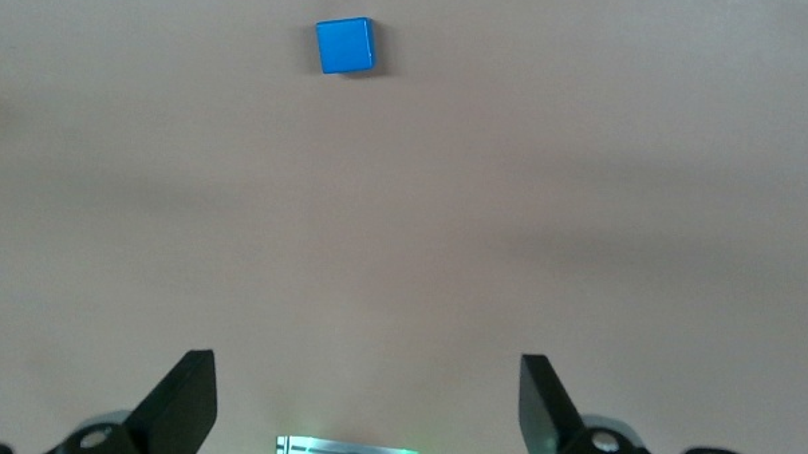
(1) does the tool need to go right to center on the blue block near (x=346, y=42)
Format: JSON
Solution: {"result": false}
(2) What's the approach distance from the fingertips to the blue block near (x=346, y=42)? (Unit: millimetres) No need to be exact. Format: JSON
Solution: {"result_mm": 361}
